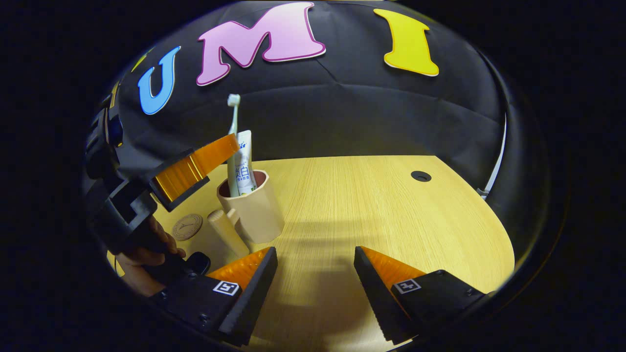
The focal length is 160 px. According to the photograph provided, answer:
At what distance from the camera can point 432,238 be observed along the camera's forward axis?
163 millimetres

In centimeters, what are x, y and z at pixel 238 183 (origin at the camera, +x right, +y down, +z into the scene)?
(-10.3, 0.5, 19.7)

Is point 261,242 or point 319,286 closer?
point 319,286

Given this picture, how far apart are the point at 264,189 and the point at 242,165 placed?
0.056 m

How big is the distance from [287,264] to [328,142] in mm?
372

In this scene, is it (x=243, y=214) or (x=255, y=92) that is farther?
(x=255, y=92)

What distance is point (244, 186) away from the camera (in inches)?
7.84

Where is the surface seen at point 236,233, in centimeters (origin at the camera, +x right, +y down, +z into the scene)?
(-8.9, 7.0, 15.7)

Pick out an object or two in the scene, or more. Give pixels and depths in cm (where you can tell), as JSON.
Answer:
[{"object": "round coaster", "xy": [187, 226], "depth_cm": 24.6}, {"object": "white toothpaste tube", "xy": [244, 169], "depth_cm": 20.0}, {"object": "toothbrush", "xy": [234, 115]}, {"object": "wooden desktop", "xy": [367, 205], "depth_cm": 26.0}, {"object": "beige cup", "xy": [254, 210], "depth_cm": 17.5}]

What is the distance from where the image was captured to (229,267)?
0.093 meters

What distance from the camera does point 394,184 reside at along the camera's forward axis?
0.993 ft

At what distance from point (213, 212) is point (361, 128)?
0.398m

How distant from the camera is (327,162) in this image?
1.469ft

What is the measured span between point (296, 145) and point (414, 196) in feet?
1.166

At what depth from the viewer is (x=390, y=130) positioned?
38.0cm

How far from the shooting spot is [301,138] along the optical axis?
0.437m

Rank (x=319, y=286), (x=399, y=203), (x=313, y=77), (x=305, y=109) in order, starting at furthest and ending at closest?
1. (x=305, y=109)
2. (x=313, y=77)
3. (x=399, y=203)
4. (x=319, y=286)

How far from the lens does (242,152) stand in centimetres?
19.9
